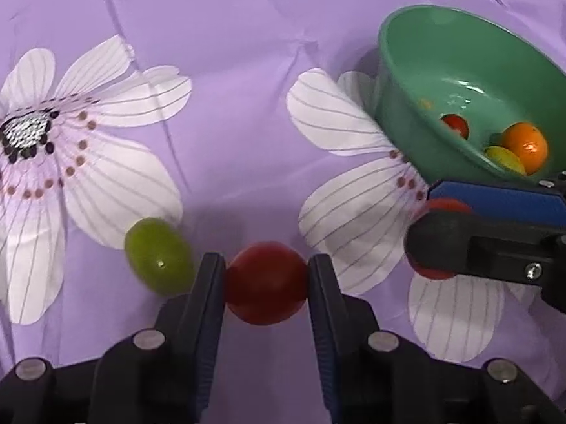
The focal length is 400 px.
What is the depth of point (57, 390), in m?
0.062
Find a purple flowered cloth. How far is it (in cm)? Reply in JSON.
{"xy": [141, 4], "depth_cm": 37.5}
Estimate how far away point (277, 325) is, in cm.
20.1
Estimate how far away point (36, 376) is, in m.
0.061
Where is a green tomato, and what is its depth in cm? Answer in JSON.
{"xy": [159, 256], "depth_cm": 19.0}
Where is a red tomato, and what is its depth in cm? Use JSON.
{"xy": [267, 284], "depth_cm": 11.5}
